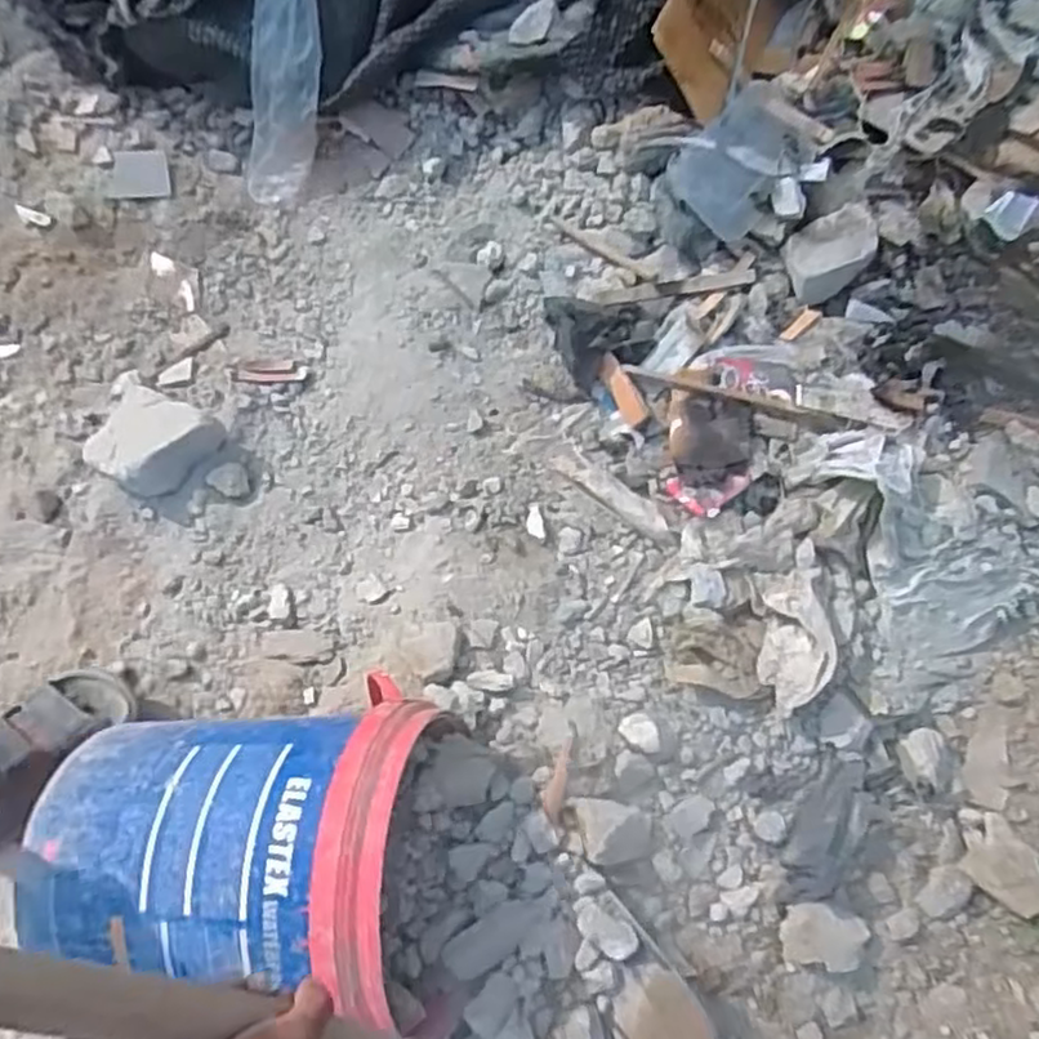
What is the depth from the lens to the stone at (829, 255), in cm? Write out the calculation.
Edge pixels: (788, 278), (877, 224)
True size parallel to the image plane ≈ 12.8 cm
Size in the image = √((877 − 788)² + (278 − 224)²) = 104 px
Focal length ≈ 860 px
Depth = focal length × true size ÷ size in the image = 860 × 12.8 ÷ 104 = 105.8 cm
